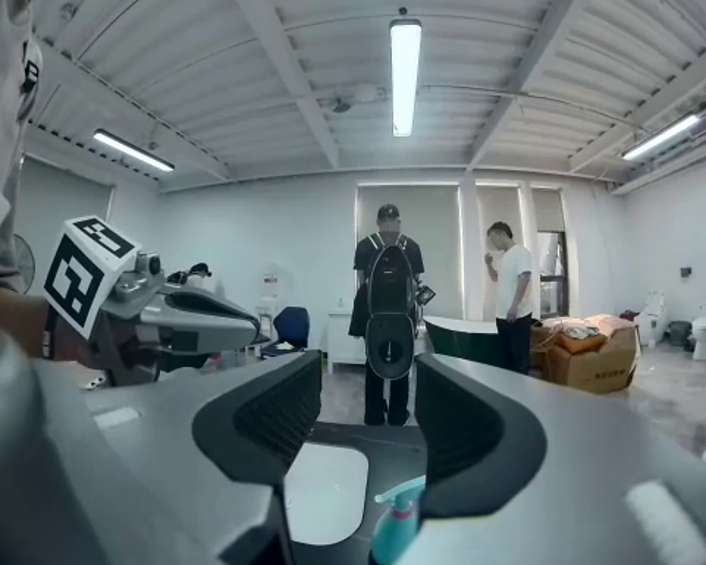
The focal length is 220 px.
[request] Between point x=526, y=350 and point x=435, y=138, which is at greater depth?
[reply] point x=435, y=138
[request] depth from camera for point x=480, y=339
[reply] 2.13 meters
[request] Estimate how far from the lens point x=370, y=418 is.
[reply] 1.53 meters
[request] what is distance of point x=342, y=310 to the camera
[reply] 2.58 meters
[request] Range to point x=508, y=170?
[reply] 2.57 meters
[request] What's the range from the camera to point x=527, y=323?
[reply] 1.59 meters
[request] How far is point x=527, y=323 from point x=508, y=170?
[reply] 2.41 meters
